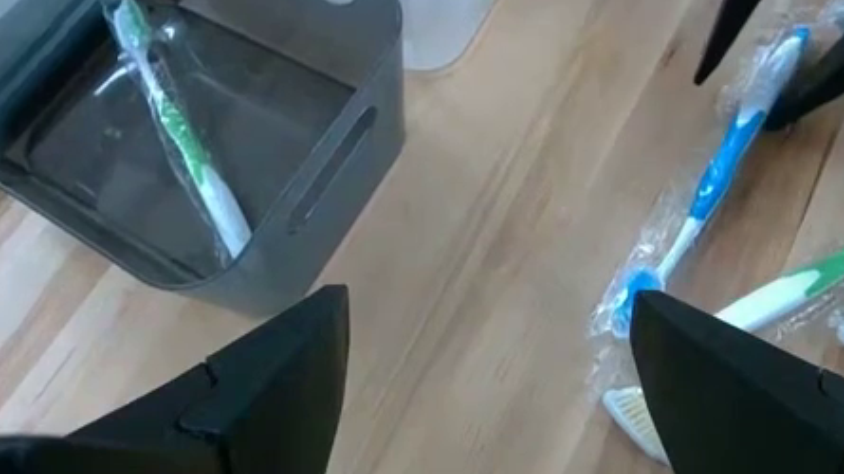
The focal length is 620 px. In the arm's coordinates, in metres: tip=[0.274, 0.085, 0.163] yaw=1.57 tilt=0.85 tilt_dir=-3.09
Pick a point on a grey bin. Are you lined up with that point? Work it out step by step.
Grey bin: pixel (21, 101)
Spot straight below the gripper: (485, 452)
Error right in the picture ≈ -0.228 m
Error up in the picture ≈ 0.166 m
Picture right, in the arm's axes = (cos(yaw), sin(yaw)) = (cos(1.57), sin(1.57)) = (0.001, 1.000)
Picture up, in the arm's axes = (-sin(yaw), cos(yaw)) = (-1.000, 0.001)
Move = error right × picture right + error up × picture up = -0.228 × (0.001, 1.000) + 0.166 × (-1.000, 0.001) = (-0.166, -0.228) m
New position = tip + move = (0.274, 0.085) + (-0.166, -0.228) = (0.108, -0.143) m
Length of the move = √((-0.166)² + (-0.228)²) = 0.282 m
Lined up (within 0.02 m)? 0.282 ≥ 0.02, so no
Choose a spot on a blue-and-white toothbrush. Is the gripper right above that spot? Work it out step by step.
Blue-and-white toothbrush: pixel (770, 74)
Spot straight below the gripper: (485, 452)
Error right in the picture ≈ 0.141 m
Error up in the picture ≈ 0.162 m
Picture right, in the arm's axes = (cos(yaw), sin(yaw)) = (cos(1.57), sin(1.57)) = (0.001, 1.000)
Picture up, in the arm's axes = (-sin(yaw), cos(yaw)) = (-1.000, 0.001)
Move = error right × picture right + error up × picture up = 0.141 × (0.001, 1.000) + 0.162 × (-1.000, 0.001) = (-0.162, 0.141) m
New position = tip + move = (0.274, 0.085) + (-0.162, 0.141) = (0.112, 0.226) m
Length of the move = √((-0.162)² + 0.141²) = 0.215 m
Lined up (within 0.02 m)? 0.215 ≥ 0.02, so no
